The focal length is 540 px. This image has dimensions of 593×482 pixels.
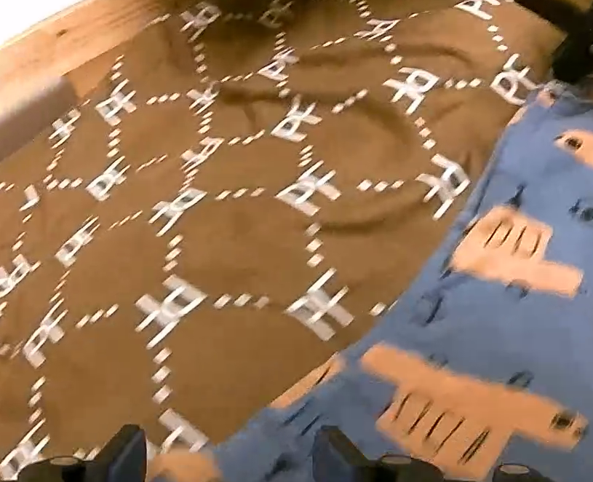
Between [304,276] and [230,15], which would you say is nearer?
[304,276]

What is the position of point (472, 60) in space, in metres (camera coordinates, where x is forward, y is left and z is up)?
(0.307, -0.109, 0.112)

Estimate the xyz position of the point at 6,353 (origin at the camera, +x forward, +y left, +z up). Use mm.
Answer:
(289, 176, -66)

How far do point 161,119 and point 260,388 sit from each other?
24.4 cm

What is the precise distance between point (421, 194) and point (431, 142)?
34mm

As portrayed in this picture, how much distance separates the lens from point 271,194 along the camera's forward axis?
30.2 centimetres

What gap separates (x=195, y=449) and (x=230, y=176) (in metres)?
0.177

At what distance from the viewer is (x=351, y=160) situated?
12.13 inches

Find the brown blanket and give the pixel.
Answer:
(77, 253)

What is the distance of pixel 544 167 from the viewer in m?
0.274

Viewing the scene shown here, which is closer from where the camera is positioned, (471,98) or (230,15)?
(471,98)

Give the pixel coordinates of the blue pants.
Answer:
(588, 325)

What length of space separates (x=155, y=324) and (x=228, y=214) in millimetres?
77

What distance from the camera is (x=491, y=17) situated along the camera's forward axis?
31.9cm

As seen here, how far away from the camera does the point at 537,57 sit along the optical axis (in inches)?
12.01

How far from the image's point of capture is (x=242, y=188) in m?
0.316

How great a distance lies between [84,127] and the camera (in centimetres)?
39.6

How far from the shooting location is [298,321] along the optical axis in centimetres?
24.8

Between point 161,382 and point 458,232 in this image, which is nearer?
point 161,382
